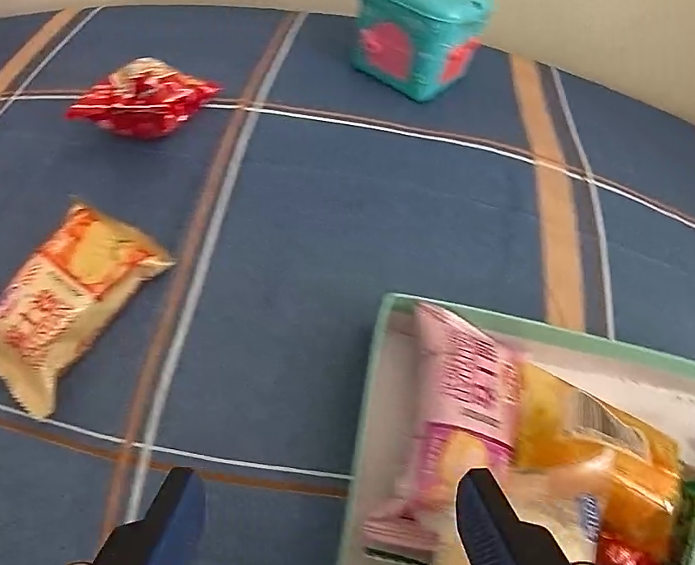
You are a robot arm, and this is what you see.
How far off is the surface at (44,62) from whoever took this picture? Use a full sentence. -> The surface at (44,62) is at a depth of 34.0 cm.
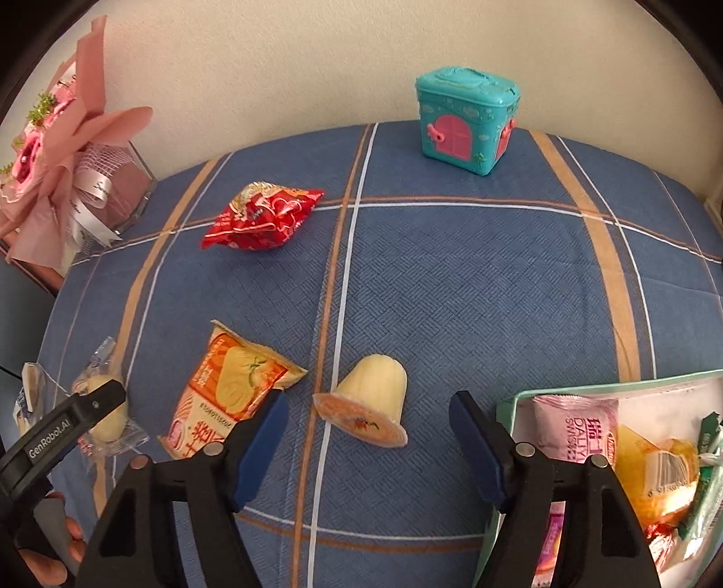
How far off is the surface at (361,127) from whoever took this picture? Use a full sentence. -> The surface at (361,127) is at a depth of 26.8 cm.
